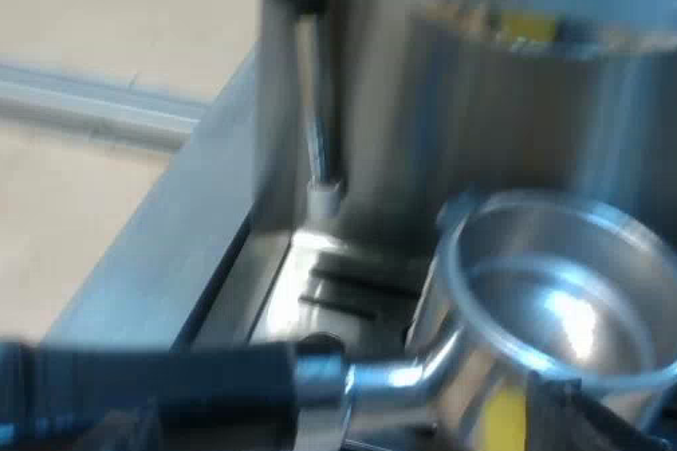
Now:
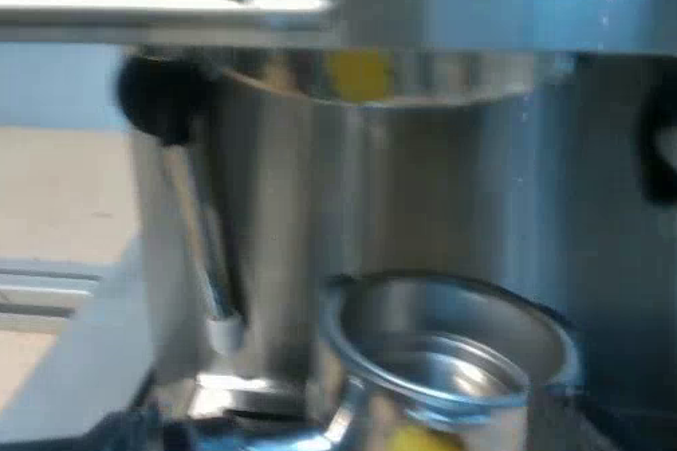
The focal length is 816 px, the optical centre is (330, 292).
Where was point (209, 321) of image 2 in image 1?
[310, 187]
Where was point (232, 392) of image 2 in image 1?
[323, 254]
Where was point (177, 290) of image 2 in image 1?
[283, 151]
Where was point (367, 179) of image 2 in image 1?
[487, 68]
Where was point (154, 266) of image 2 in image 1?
[264, 126]
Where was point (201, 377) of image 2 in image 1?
[296, 236]
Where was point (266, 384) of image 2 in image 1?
[357, 247]
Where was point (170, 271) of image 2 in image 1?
[279, 133]
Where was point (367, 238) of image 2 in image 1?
[477, 125]
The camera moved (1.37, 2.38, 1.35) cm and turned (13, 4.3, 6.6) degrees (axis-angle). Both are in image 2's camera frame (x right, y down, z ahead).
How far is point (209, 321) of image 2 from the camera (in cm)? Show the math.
In image 1: (310, 187)
Lens distortion: small
Without the rotation = (310, 187) rotated by (-13, -4.3, -6.6) degrees = (247, 379)
Disparity in y = 379 − 321 = 58 px
Pixels from centre = 379 − 292 = 87 px
Depth = (focal length × move down − pixels from centre × move ahead) / disparity = (816 × 2.38 − 87 × 1.35) / 58 = (1942.08 − 117.45) / 58 = 1824.63 / 58 = 31.5 cm
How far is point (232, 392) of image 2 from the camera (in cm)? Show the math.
In image 1: (323, 254)
Lens distortion: small
Without the rotation = (323, 254) rotated by (-13, -4.3, -6.6) degrees = (267, 445)
Disparity in y = 445 − 392 = 53 px
Pixels from centre = 445 − 292 = 153 px
Depth = (focal length × move down − pixels from centre × move ahead) / disparity = (816 × 2.38 − 153 × 1.35) / 53 = (1942.08 − 206.55) / 53 = 1735.53 / 53 = 32.7 cm
